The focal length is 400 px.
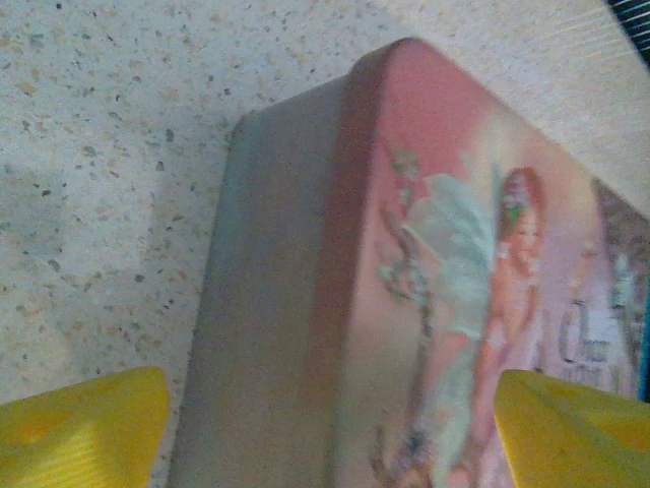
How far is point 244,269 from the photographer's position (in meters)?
0.127

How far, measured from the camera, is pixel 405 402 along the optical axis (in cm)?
9.7

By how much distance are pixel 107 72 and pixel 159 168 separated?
0.034 metres

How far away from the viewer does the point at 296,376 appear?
0.313 ft

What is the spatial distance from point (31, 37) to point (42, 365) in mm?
99

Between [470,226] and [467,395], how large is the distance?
5.0 centimetres

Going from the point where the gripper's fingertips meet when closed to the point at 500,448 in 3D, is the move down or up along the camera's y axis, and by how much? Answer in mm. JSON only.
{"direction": "down", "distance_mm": 34}

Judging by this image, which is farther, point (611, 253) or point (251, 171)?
point (611, 253)

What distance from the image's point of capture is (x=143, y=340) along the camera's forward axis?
0.140 meters

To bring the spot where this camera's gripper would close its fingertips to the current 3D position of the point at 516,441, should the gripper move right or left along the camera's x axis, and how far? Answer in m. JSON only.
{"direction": "right", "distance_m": 0.039}

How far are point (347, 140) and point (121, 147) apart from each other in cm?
8.3

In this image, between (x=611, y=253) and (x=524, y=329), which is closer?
(x=524, y=329)

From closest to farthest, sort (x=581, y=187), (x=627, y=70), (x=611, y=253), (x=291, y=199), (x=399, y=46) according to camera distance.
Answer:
1. (x=399, y=46)
2. (x=291, y=199)
3. (x=581, y=187)
4. (x=611, y=253)
5. (x=627, y=70)

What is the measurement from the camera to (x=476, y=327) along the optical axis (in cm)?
11.7

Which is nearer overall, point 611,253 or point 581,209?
point 581,209

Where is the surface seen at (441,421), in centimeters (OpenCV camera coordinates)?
(3.2, 4.8, 10.7)

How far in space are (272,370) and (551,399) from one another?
6.4 cm

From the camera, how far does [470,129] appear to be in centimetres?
10.9

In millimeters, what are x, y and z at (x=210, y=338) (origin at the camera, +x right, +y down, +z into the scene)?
(-40, 33, 138)

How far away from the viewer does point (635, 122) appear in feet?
1.575

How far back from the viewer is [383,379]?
92 millimetres

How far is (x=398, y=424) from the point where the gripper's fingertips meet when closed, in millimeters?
20

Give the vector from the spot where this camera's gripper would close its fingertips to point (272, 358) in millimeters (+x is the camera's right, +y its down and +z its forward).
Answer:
(-15, -4, 12)

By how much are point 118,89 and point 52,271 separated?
63 millimetres

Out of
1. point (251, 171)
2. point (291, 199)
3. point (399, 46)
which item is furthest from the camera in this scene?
point (251, 171)

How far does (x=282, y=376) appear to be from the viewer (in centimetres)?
10.0

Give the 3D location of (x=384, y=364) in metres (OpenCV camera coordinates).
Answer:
(0.014, 0.028, 0.092)
